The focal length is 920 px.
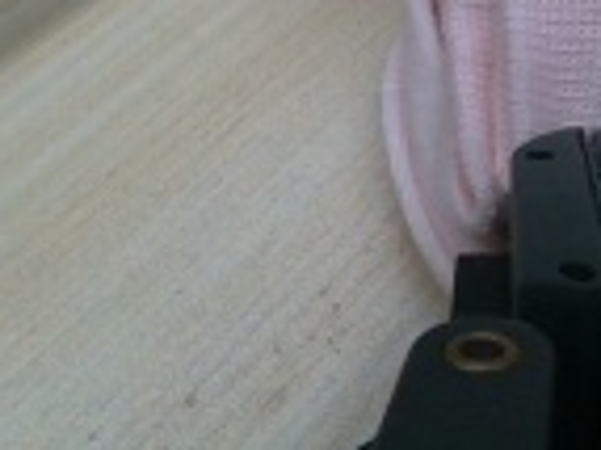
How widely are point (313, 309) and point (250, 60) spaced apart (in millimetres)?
42

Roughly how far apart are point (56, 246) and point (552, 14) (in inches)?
2.80

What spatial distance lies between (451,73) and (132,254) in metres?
0.049

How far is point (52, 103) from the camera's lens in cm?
14.1

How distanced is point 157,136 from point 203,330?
3.1 centimetres

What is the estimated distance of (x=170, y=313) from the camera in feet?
0.397

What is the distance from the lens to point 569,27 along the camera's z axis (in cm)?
9.5

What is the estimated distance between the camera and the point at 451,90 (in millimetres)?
105

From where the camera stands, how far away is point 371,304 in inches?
4.60

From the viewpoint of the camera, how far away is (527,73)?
0.097 meters

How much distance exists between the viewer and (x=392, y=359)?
0.370 feet

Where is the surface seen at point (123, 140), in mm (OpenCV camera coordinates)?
(-24, -12, 135)

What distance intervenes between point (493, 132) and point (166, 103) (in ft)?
0.181

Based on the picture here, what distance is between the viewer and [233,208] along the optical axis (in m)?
0.127

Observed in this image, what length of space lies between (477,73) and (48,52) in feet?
0.236

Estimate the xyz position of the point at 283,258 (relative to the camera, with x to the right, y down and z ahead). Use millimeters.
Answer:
(-2, 4, 122)

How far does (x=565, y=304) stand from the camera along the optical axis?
0.071 metres

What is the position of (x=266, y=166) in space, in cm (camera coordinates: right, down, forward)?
(-0.4, -0.8, 12.9)
